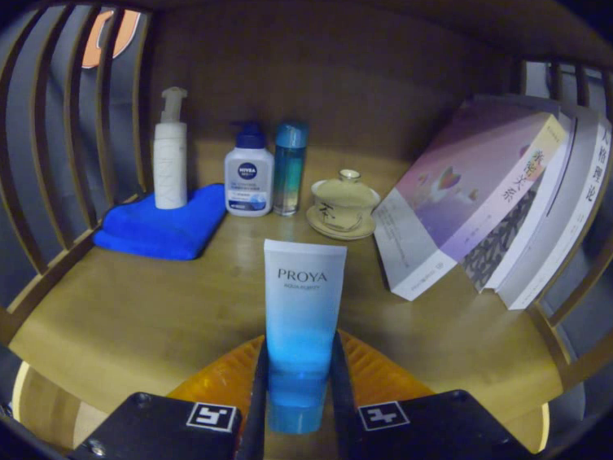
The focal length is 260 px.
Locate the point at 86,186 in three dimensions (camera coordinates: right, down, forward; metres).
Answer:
(-0.246, -0.057, 0.211)

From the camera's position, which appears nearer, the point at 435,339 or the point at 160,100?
the point at 435,339

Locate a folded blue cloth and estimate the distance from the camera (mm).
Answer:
[163,228], 249 mm

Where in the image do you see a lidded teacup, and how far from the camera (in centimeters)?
(343, 202), 27.9 centimeters

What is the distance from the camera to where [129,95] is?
9.55 inches

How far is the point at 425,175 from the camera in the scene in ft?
0.895

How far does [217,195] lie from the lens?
0.338m

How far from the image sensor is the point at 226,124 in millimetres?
311

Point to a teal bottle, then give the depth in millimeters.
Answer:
[289, 167], 318 millimeters

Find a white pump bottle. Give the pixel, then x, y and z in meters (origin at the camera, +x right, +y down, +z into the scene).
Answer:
[170,150], at (-0.168, -0.114, 0.279)

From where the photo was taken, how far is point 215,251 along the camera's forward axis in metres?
0.265

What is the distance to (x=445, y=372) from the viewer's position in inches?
6.00

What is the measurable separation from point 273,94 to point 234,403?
34.4 cm

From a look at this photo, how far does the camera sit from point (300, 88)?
281mm

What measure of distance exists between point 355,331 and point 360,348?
0.079 m

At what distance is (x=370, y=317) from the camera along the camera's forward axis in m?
0.206

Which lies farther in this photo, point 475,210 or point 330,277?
point 475,210

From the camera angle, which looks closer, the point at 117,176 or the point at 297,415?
the point at 297,415

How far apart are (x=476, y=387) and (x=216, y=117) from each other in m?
0.439

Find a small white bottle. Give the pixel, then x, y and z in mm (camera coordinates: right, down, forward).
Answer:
[248, 179], at (-69, -70, 306)

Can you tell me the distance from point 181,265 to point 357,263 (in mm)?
182

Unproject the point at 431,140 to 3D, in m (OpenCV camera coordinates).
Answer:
(0.171, -0.141, 0.310)
